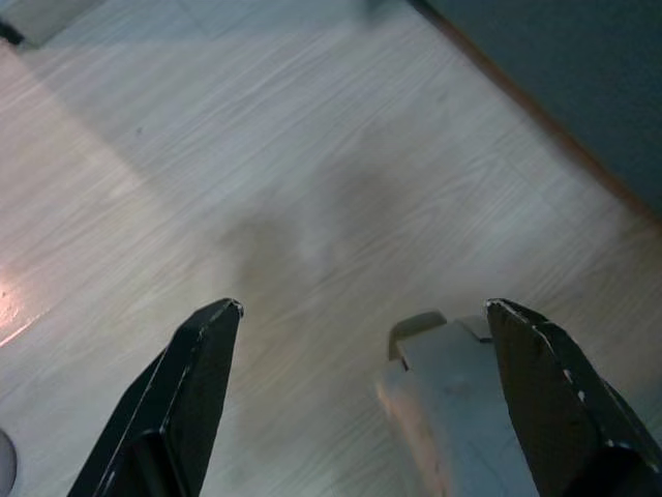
- Could you estimate how far pixel (312, 65) is from the camera? Answer in mm.
- Measured from the camera, pixel (312, 65) is 587 mm away.
- Does pixel (329, 284) sit beyond the 800 mm mark from the camera? Return a boolean.
- False
- Find the real distance, not the image one, between the wooden floor at pixel (260, 155) and pixel (162, 283). Answer in mm.
- The actual distance between the wooden floor at pixel (260, 155) and pixel (162, 283) is close to 206 mm.
- Work out how far pixel (188, 36) is from pixel (329, 284). Answer in mm.
- A straight line from pixel (188, 36) to pixel (329, 284) would be 421 mm long.
